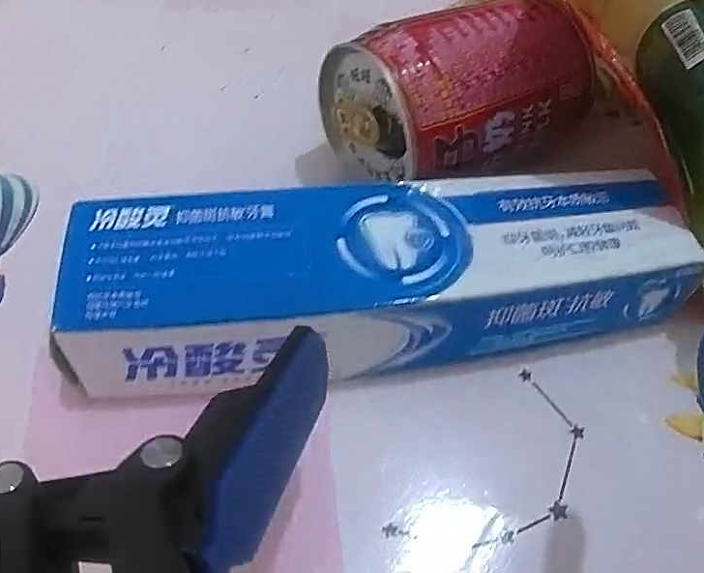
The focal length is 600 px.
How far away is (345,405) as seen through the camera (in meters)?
0.175

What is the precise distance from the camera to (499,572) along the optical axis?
5.79 inches

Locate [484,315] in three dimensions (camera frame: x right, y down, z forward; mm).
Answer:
(37, 8, 165)

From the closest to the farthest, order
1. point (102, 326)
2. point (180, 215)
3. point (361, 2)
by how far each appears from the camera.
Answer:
point (102, 326), point (180, 215), point (361, 2)

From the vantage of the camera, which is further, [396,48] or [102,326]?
[396,48]

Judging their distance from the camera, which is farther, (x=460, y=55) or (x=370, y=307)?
(x=460, y=55)

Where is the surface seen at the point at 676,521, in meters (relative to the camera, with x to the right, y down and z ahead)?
(0.092, 0.077, 0.153)

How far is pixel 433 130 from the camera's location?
0.580ft

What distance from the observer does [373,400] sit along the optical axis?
0.177 meters

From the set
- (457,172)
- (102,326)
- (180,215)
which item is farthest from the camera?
(457,172)

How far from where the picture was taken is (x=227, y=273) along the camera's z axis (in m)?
0.158

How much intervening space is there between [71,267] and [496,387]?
131 millimetres

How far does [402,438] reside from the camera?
17.0 centimetres

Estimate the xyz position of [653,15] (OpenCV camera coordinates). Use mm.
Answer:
(138, -127, 231)

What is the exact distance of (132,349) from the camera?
0.154 metres

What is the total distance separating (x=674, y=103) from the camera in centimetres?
21.3

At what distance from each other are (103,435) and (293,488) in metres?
0.058

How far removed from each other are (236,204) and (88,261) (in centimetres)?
4.8

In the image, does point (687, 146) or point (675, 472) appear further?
point (687, 146)

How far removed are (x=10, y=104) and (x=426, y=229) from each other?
208 mm

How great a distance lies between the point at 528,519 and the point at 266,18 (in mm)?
265

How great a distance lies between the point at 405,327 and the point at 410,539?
0.059 metres

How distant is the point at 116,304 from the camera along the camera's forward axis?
15.0cm
